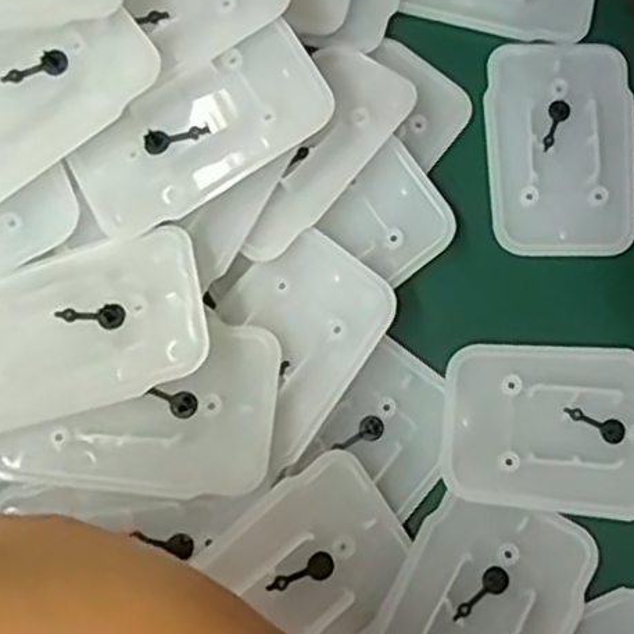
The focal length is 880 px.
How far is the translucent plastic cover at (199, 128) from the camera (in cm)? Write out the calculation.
Opposite edges: (88, 205), (316, 65)
Real size ~ 7.1 cm
Apparent size = sqrt((316 - 88)**2 + (205 - 65)**2) = 268 px
Distance = focal length * real size / apparent size = 880 * 7.1 / 268 = 23.3 cm
